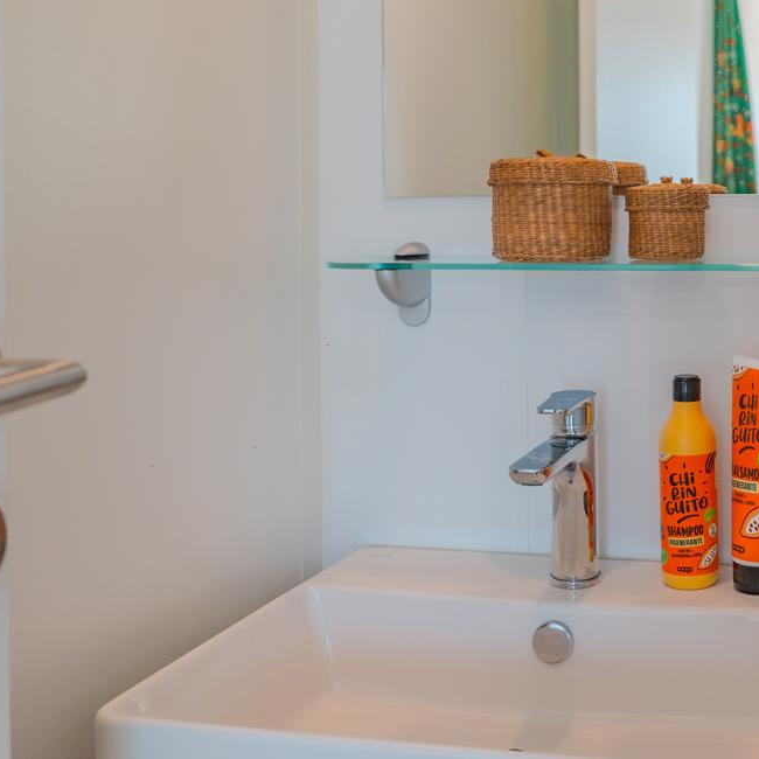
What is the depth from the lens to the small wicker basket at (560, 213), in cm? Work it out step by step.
Edge pixels: (487, 182), (616, 182)
True size across the line of sight ~ 12.9 cm
Apparent size = 616 - 487 = 129 px
Focal length ~ 1240 px
Distance from the camera = focal length * true size / apparent size = 1240 * 12.9 / 129 = 124.0 cm
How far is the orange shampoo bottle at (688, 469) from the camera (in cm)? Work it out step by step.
Edge pixels: (685, 374), (691, 590)
True size across the line of sight ~ 21.9 cm
Apparent size = sqrt((691 - 685)**2 + (590 - 374)**2) = 216 px
Distance from the camera = focal length * true size / apparent size = 1240 * 21.9 / 216 = 125.7 cm
